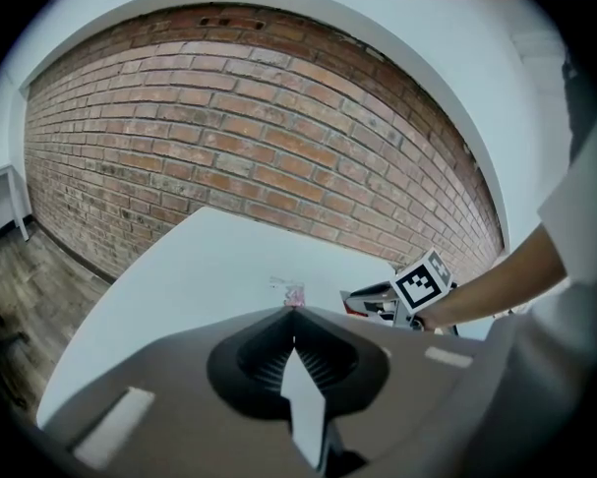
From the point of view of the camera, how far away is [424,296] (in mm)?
169

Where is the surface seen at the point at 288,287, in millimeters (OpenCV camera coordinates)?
(-20, 99, 291)

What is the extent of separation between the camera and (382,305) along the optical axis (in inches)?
9.09

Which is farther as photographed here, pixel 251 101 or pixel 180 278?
pixel 251 101

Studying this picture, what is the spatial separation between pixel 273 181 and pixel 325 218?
0.215m

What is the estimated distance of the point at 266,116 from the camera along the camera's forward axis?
0.336 metres

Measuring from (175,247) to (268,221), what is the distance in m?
0.296

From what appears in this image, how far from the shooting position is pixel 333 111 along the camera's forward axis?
34.6cm

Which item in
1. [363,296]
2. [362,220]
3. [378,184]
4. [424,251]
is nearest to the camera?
[363,296]

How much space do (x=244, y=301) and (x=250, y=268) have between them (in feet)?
0.266

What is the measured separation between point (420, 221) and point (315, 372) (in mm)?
754

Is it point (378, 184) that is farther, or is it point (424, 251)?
point (424, 251)

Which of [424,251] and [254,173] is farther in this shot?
[424,251]

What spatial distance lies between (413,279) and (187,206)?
621 millimetres

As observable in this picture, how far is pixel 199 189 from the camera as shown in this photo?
1.331 feet

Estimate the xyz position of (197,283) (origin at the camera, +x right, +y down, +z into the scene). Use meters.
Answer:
(-0.167, 0.075, 0.210)

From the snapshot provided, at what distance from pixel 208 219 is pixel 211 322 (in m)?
0.300

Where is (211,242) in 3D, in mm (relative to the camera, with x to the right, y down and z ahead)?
(-199, 8, 310)

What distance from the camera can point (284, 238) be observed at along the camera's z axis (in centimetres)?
46.3

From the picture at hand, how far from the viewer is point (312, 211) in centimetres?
49.5

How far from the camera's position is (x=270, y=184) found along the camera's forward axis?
43.3 centimetres

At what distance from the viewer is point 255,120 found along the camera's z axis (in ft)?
1.106

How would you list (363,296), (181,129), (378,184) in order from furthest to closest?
(378,184) → (181,129) → (363,296)
